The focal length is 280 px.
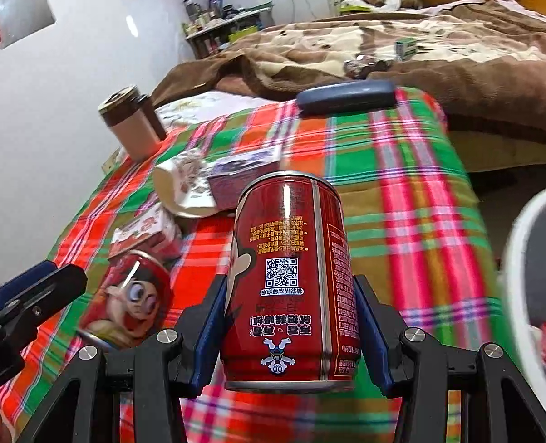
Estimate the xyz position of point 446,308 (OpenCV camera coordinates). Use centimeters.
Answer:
(10.5, 5.4, 14.1)

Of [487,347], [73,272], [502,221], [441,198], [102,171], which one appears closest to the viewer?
[487,347]

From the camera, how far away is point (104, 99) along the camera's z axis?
1248 mm

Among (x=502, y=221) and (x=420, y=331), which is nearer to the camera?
(x=420, y=331)

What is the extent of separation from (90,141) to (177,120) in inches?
34.30

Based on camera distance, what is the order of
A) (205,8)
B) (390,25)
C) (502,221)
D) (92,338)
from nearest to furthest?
(92,338)
(502,221)
(390,25)
(205,8)

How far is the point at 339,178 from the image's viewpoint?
256 millimetres

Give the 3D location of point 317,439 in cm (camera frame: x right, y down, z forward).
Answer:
(2.2, 11.7, 11.5)

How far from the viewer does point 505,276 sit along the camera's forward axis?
0.445ft

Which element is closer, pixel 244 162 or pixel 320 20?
pixel 244 162

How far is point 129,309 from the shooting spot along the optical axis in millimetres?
166

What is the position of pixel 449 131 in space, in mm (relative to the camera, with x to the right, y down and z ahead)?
(381, -193, 498)

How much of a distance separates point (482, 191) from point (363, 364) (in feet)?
2.58

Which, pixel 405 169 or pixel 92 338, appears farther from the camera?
pixel 405 169

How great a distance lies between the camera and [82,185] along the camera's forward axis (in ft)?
3.75

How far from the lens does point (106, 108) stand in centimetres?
39.0

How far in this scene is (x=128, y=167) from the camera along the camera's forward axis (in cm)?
47.8

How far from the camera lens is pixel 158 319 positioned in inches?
7.85

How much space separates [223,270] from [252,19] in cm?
237.3

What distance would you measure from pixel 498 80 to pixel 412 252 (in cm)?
56.5

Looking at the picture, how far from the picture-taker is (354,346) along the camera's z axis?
0.277 ft

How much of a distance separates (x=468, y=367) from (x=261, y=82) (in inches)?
29.65

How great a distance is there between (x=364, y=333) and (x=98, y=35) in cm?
185.3
